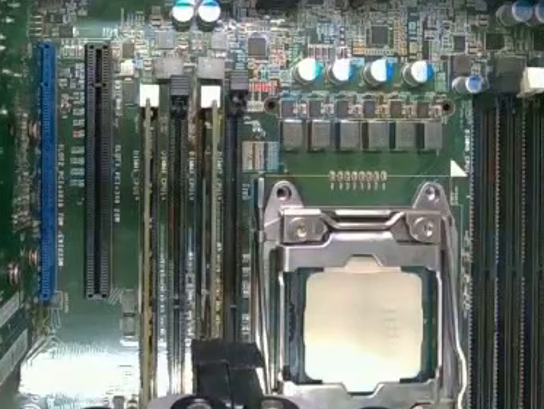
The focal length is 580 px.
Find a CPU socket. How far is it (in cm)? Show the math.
Pixel: (356, 297)
Edge pixels: (254, 303), (460, 305)
Span in the image = sqrt((460 - 254)^2 + (305 - 303)^2) = 206 px
True span: about 7.6 cm
Distance = focal length * true span / span in the image = 580 * 7.6 / 206 = 21.4 cm
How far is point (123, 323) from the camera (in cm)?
21.1
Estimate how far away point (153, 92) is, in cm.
19.3
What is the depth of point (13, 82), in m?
0.166
